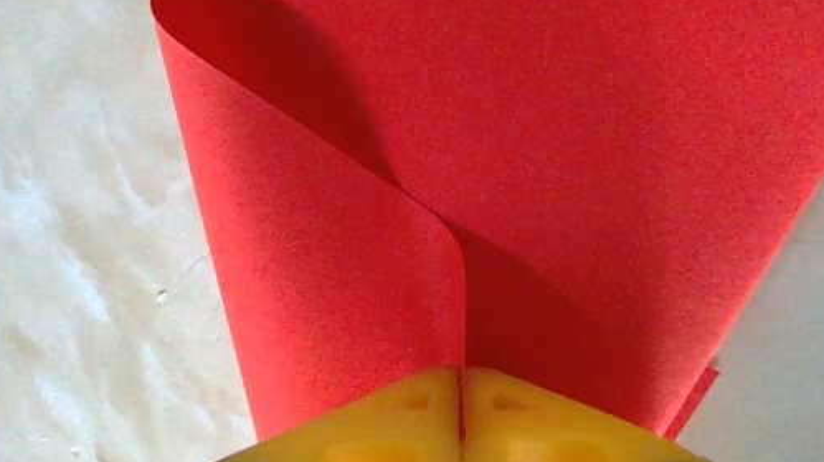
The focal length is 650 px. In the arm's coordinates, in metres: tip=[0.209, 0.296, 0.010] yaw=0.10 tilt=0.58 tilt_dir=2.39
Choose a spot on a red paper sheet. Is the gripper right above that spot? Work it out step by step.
Red paper sheet: at (517, 99)
Going straight down, the gripper lands at: (459, 401)
Gap right in the picture ~ 0.009 m
Gap up in the picture ~ 0.042 m
Picture right, in the arm's axes = (cos(yaw), sin(yaw)) = (cos(0.10), sin(0.10)) = (0.995, 0.100)
Picture up, in the arm's axes = (-sin(yaw), cos(yaw)) = (-0.100, 0.995)
Move = gap right * picture right + gap up * picture up = 0.009 * (0.995, 0.100) + 0.042 * (-0.100, 0.995) = (0.005, 0.043) m
New position = tip + move = (0.209, 0.296) + (0.005, 0.043) = (0.214, 0.339) m
Distance to move = sqrt(0.005**2 + 0.043**2) = 0.043 m
Lined up (within 0.02 m)? 0.043 >= 0.02, so no
